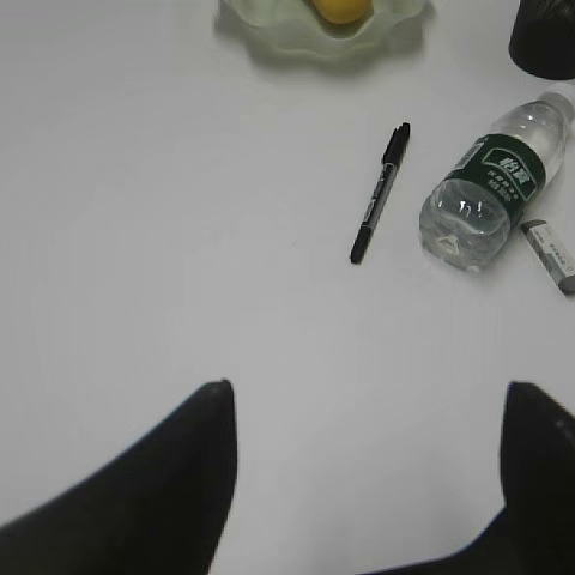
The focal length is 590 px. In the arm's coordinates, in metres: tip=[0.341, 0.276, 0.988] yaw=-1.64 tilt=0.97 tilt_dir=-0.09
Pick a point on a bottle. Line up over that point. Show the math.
Bottle: at (494, 186)
Spot straight below the gripper: (343, 573)
Error right in the picture ~ 0.090 m
Error up in the picture ~ 0.216 m
Picture right, in the arm's axes = (cos(yaw), sin(yaw)) = (cos(-1.64), sin(-1.64)) = (-0.069, -0.998)
Picture up, in the arm's axes = (-sin(yaw), cos(yaw)) = (0.998, -0.069)
Move = error right * picture right + error up * picture up = 0.090 * (-0.069, -0.998) + 0.216 * (0.998, -0.069) = (0.209, -0.105) m
Target = tip + move = (0.341, 0.276) + (0.209, -0.105) = (0.550, 0.171) m
Distance to move = sqrt(0.209**2 + (-0.105)**2) = 0.234 m
Lined up before the move (within 0.02 m)? 0.234 >= 0.02, so no
